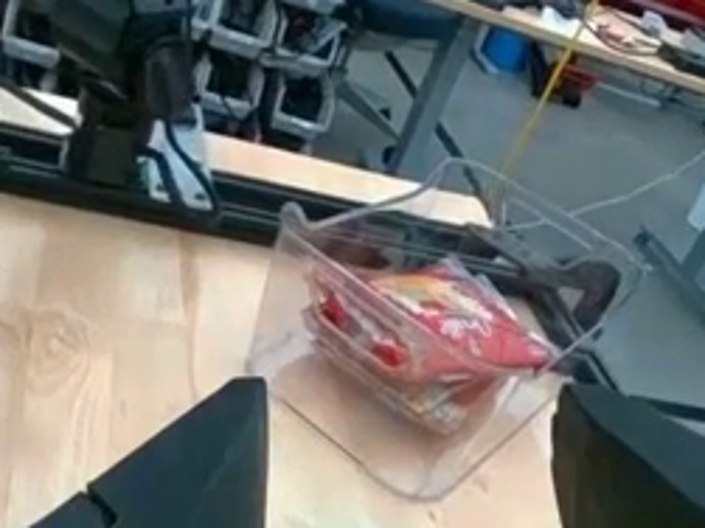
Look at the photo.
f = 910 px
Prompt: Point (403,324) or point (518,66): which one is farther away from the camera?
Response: point (518,66)

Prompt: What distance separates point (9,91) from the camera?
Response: 77.2 cm

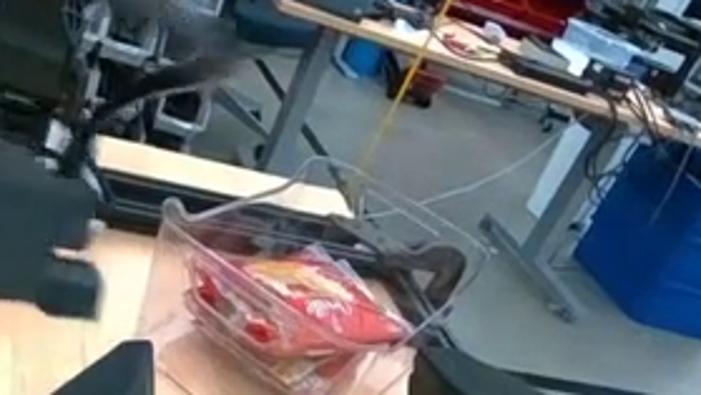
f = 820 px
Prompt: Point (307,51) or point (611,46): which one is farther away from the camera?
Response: point (611,46)

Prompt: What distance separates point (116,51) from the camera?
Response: 224.1 cm

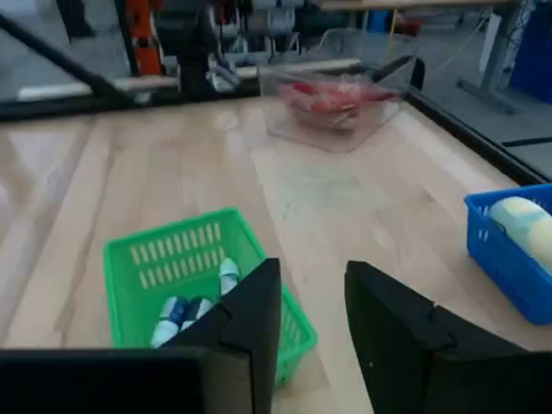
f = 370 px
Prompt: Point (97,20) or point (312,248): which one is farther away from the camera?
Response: point (97,20)

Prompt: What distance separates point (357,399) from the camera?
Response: 24.5 cm

